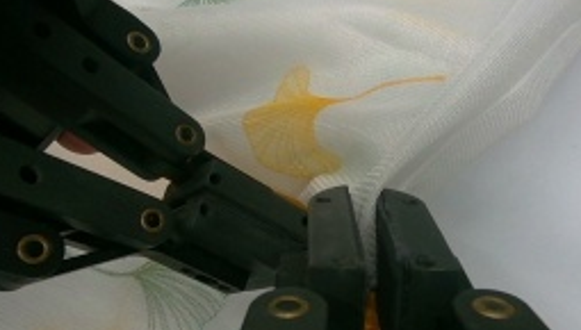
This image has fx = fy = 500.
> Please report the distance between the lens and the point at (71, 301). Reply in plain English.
The point at (71, 301) sits about 174 mm away.
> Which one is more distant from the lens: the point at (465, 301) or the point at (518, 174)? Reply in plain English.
The point at (518, 174) is further.
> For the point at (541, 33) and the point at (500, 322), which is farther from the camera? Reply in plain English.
The point at (541, 33) sits farther back.
